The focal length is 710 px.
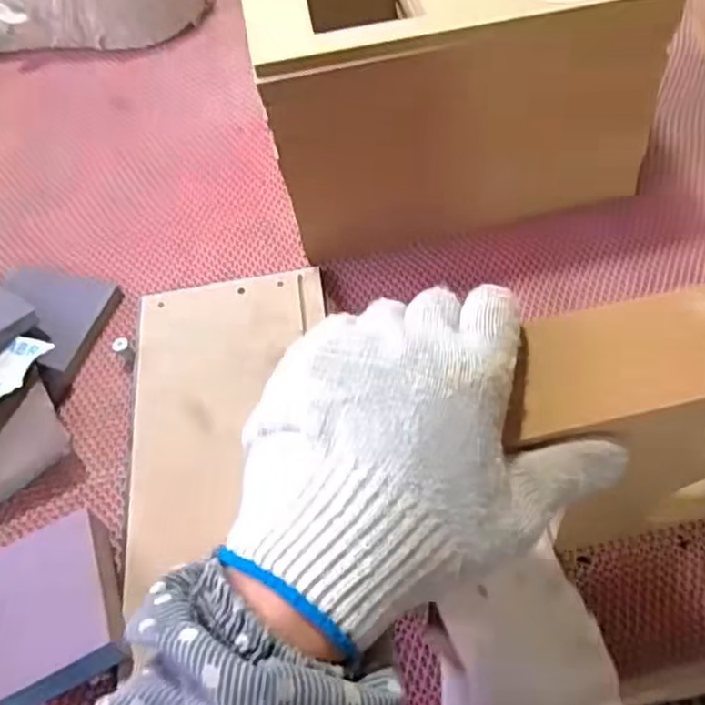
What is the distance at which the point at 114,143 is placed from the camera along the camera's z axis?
700 mm

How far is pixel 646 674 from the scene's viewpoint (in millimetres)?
399

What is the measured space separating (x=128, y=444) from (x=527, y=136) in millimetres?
369

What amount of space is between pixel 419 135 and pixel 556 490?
32.3cm

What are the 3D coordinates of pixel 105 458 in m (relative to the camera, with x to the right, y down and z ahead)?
(-0.174, 0.076, 0.528)

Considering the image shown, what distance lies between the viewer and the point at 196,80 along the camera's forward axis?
726 mm

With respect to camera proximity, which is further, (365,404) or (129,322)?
(129,322)

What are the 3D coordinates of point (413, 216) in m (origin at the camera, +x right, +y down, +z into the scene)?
(0.050, -0.108, 0.561)

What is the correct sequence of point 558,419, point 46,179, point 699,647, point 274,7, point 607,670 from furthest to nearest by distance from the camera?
point 46,179 → point 274,7 → point 699,647 → point 607,670 → point 558,419

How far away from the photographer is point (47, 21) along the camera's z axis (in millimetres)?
755

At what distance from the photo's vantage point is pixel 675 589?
41.5cm

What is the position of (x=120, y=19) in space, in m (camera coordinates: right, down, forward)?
(-0.235, -0.341, 0.744)

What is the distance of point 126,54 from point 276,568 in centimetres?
69.4

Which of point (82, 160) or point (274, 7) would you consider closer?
point (274, 7)

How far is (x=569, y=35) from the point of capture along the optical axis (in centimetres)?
46.2

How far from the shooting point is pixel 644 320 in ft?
0.963

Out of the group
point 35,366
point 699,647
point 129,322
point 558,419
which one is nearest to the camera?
point 558,419

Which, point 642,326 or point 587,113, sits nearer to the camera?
point 642,326

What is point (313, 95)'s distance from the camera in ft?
1.516

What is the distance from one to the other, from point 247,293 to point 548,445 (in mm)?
343

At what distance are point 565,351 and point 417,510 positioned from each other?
10.2 centimetres

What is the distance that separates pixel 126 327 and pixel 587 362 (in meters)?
0.412

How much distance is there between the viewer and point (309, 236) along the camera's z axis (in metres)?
0.553
